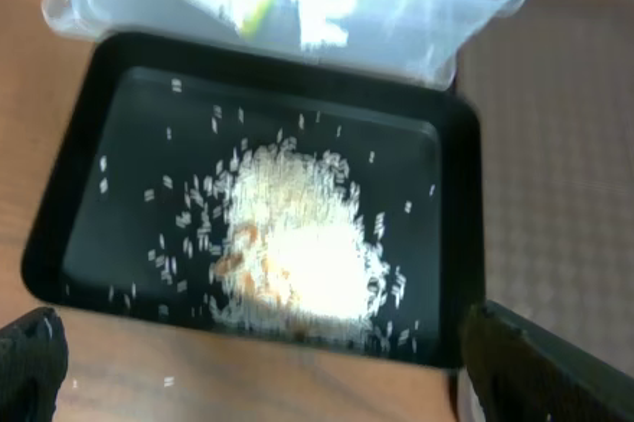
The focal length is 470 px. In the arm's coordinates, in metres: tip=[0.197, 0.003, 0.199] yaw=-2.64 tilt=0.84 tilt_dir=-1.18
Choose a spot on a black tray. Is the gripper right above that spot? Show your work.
Black tray: pixel (98, 229)
Where the gripper would land: (214, 342)
Offset right in the picture ≈ -0.078 m
Offset up in the picture ≈ 0.067 m
Picture right, in the arm's axes = (cos(yaw), sin(yaw)) = (cos(-2.64), sin(-2.64)) = (-0.877, -0.481)
Picture up, in the arm's axes = (-sin(yaw), cos(yaw)) = (0.481, -0.877)
Move = offset right × picture right + offset up × picture up = -0.078 × (-0.877, -0.481) + 0.067 × (0.481, -0.877) = (0.101, -0.021) m
New position = tip + move = (0.197, 0.003) + (0.101, -0.021) = (0.298, -0.018) m
Distance to move = √(0.101² + (-0.021)²) = 0.103 m
Lined up (within 0.02 m)? 0.103 ≥ 0.02, so no
